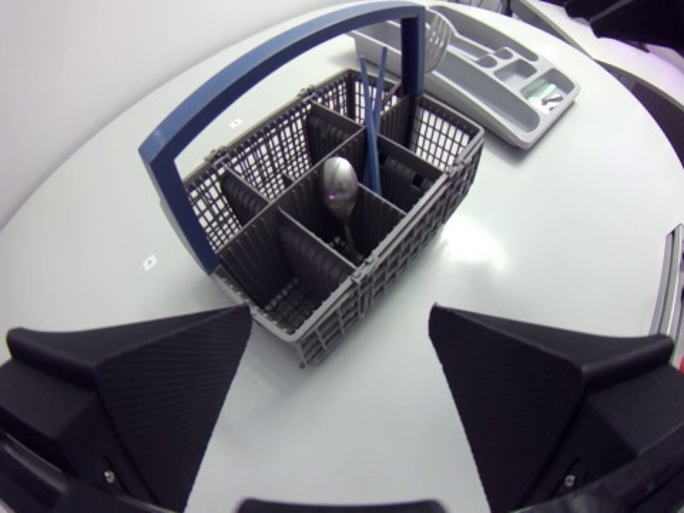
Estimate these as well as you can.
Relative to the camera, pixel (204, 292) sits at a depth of 30.5 cm.
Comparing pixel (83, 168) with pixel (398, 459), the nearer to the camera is pixel (398, 459).
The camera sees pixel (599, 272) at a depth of 28.9 cm.
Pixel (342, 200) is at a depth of 22.1 cm.
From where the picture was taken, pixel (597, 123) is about 41.2 cm away.
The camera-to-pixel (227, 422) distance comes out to 24.6 cm.
